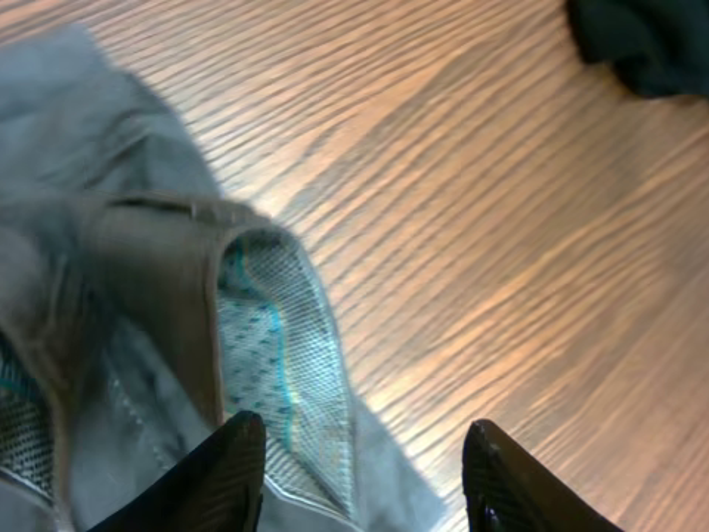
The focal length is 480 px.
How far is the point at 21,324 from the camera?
18.6 centimetres

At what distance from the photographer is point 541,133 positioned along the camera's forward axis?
10.72 inches

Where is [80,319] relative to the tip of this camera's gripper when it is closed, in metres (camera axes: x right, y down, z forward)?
(-0.111, -0.012, 0.099)

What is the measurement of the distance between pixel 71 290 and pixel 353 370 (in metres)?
0.127

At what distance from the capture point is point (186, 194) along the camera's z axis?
0.686 ft

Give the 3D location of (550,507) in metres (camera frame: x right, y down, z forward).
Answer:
(0.025, 0.031, 0.060)

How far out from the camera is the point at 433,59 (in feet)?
0.820

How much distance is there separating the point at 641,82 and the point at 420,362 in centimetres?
21.6

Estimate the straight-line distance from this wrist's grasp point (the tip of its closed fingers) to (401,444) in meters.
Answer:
0.161

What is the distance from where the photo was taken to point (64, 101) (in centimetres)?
19.5

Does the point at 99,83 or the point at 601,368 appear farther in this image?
the point at 601,368

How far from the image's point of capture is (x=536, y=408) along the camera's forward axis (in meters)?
0.271

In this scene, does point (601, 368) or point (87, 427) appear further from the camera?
point (601, 368)

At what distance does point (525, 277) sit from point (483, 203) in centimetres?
4.9

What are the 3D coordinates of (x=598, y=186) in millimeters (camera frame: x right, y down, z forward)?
(149, -48, 286)

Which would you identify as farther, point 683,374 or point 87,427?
point 683,374

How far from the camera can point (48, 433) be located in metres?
0.192

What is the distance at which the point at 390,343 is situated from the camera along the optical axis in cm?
24.2

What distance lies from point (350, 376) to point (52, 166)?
0.157 m

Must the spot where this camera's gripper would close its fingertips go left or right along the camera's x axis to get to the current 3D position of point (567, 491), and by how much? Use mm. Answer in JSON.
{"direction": "right", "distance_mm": 27}

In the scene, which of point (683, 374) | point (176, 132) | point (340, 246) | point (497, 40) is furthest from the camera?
point (683, 374)

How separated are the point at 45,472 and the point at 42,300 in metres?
0.069

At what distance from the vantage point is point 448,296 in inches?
9.94

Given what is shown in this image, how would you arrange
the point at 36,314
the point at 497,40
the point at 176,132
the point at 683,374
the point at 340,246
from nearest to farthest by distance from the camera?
the point at 36,314
the point at 176,132
the point at 340,246
the point at 497,40
the point at 683,374

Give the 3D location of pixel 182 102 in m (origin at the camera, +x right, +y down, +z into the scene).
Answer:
(-0.074, -0.071, 0.210)

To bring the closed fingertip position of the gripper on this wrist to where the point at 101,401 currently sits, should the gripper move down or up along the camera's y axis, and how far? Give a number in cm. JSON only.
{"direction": "down", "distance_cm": 2.1}

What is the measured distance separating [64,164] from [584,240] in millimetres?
270
